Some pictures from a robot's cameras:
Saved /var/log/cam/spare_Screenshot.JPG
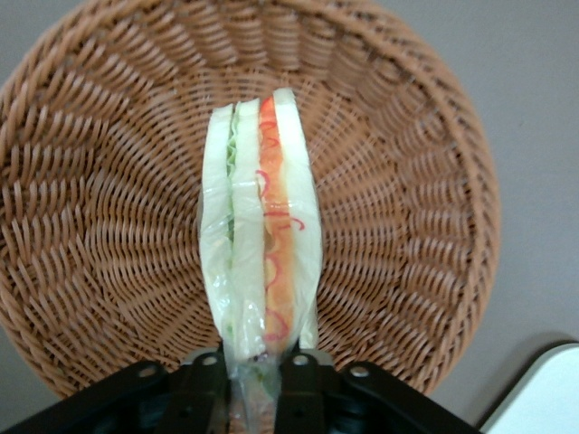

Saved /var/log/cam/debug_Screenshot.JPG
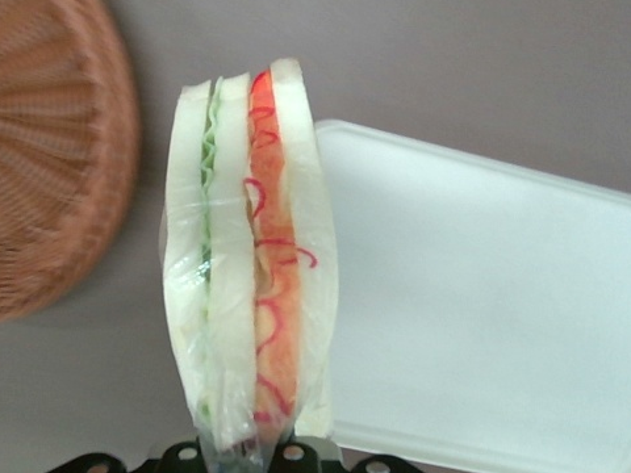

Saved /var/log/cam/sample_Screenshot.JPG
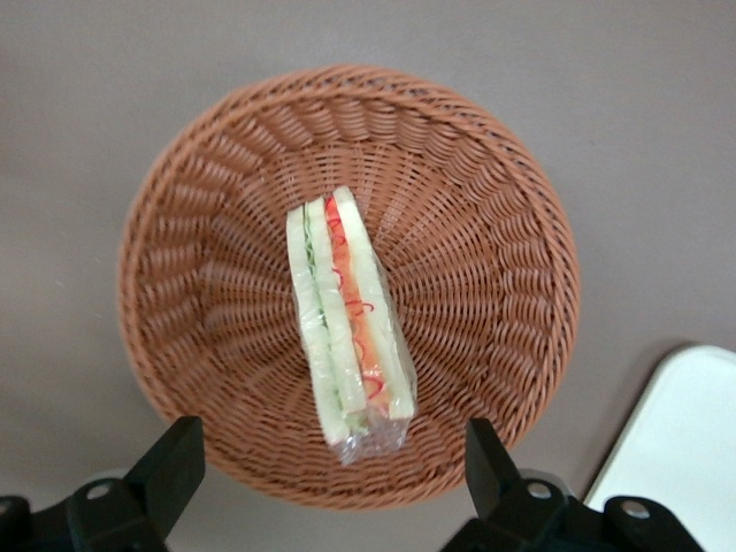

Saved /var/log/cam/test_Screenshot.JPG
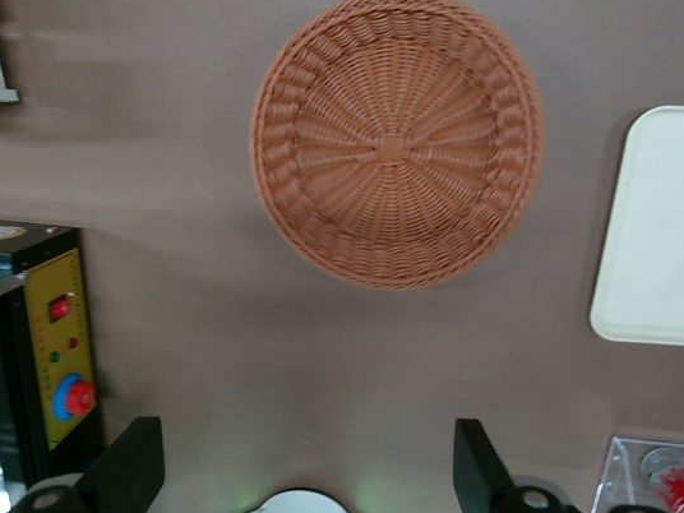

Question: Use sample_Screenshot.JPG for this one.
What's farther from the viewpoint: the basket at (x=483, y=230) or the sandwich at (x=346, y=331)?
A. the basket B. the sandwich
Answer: A. the basket

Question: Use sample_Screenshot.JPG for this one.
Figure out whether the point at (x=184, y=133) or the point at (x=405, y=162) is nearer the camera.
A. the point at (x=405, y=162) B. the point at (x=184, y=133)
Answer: B. the point at (x=184, y=133)

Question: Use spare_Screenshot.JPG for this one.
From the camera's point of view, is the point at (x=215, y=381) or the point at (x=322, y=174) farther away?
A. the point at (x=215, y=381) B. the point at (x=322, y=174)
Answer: B. the point at (x=322, y=174)

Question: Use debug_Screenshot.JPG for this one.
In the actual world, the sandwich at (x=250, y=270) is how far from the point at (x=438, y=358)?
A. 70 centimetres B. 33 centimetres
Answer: B. 33 centimetres

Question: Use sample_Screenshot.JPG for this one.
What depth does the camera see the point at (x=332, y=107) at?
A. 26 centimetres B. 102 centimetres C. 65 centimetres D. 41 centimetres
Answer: A. 26 centimetres

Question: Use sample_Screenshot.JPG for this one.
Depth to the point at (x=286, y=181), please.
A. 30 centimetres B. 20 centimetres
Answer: A. 30 centimetres

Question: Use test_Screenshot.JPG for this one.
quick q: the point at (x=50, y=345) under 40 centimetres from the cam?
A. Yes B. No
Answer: B. No

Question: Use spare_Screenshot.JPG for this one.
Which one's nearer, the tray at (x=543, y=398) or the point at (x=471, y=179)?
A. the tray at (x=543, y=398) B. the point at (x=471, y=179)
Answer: B. the point at (x=471, y=179)

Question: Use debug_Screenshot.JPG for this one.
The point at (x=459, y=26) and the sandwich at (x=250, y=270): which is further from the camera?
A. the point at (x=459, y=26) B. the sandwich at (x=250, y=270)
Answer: A. the point at (x=459, y=26)

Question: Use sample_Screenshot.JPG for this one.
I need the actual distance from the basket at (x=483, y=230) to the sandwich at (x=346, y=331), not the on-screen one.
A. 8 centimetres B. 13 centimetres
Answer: B. 13 centimetres

